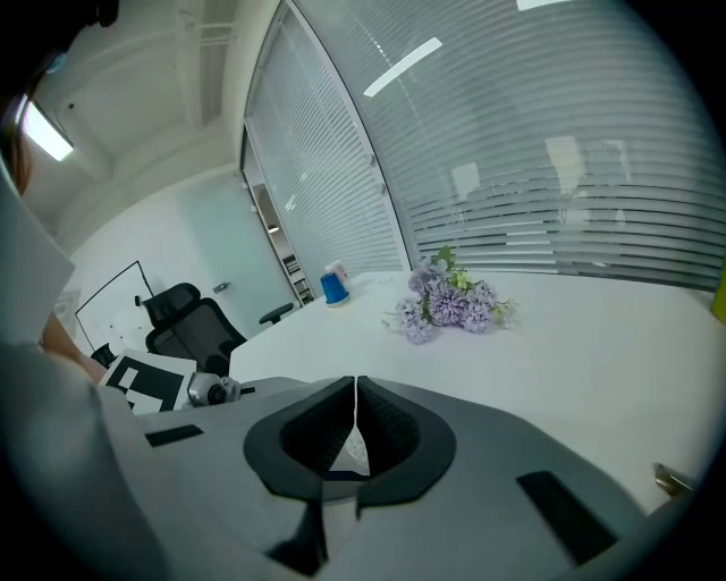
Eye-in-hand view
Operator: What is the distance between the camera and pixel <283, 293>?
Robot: 80.2 in
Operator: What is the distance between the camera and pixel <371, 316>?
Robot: 14.7 in
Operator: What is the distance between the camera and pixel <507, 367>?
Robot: 5.9 in
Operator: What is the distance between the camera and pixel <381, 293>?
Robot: 18.2 in
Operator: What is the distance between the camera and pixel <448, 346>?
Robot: 8.6 in
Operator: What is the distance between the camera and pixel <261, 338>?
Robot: 18.2 in
